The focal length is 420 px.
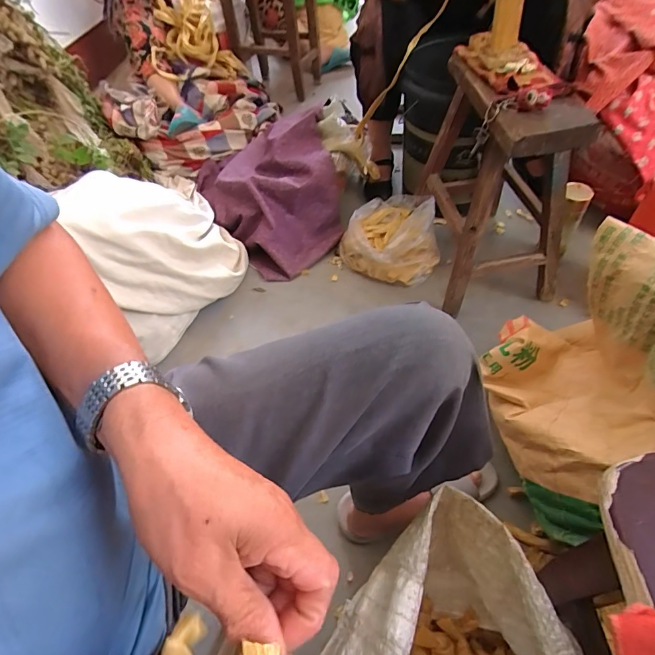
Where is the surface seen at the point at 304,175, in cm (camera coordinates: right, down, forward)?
(-6.3, -41.6, 113.9)

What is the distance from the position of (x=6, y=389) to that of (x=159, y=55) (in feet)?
6.278

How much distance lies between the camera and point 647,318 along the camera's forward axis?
1.776 ft

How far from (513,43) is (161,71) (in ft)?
4.371

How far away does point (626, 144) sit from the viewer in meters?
1.003

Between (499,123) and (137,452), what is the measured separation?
2.550ft

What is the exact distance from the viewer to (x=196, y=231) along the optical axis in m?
0.965

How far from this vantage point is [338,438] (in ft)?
1.150

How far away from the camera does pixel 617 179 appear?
105.9 cm

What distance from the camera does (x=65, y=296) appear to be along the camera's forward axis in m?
0.261

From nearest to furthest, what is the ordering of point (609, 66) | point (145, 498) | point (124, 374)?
point (145, 498) < point (124, 374) < point (609, 66)

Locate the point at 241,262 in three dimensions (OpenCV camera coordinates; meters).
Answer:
(-0.222, -0.168, 1.070)

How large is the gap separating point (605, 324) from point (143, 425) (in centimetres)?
67.2

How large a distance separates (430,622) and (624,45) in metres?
1.370

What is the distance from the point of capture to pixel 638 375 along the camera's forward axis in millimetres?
615

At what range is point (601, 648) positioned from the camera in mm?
388

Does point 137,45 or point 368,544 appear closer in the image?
point 368,544

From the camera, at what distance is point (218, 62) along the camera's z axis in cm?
182.3

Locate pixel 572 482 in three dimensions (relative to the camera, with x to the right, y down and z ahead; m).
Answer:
(0.341, 0.216, 0.578)

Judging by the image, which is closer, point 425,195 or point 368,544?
point 368,544

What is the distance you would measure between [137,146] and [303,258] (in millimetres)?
799

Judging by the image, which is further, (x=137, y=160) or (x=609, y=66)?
(x=137, y=160)

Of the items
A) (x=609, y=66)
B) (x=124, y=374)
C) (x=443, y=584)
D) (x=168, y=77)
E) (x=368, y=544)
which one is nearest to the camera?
(x=124, y=374)
